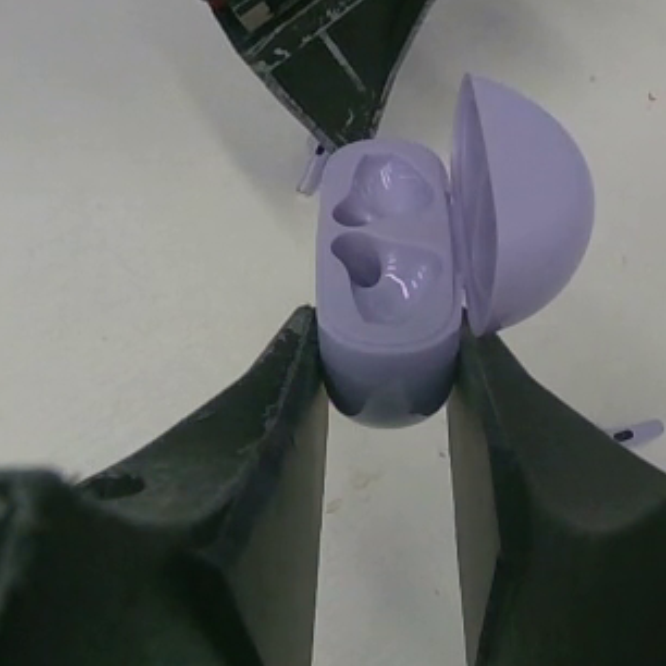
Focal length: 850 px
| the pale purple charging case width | 4.5 centimeters |
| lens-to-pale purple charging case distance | 12.2 centimeters |
